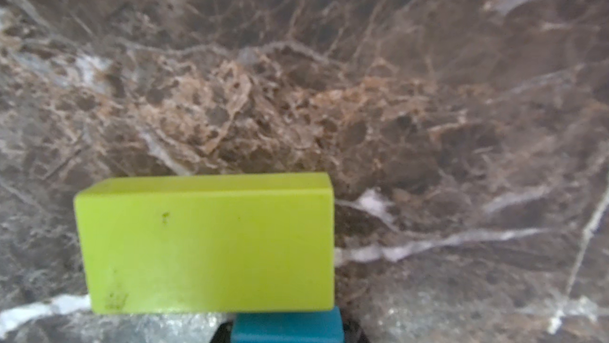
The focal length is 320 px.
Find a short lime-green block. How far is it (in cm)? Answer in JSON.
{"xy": [200, 243], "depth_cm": 7.3}
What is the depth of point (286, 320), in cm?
8.3
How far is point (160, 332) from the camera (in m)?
0.099
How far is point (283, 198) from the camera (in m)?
0.071
